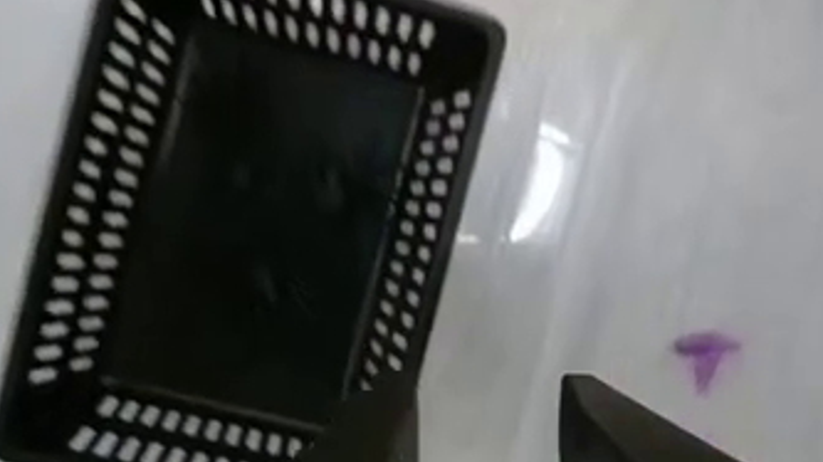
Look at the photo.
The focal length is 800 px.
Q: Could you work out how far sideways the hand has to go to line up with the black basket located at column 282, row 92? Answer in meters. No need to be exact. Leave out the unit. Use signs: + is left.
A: 0.06
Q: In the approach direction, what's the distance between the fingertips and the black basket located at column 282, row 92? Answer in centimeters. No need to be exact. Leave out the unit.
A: 18
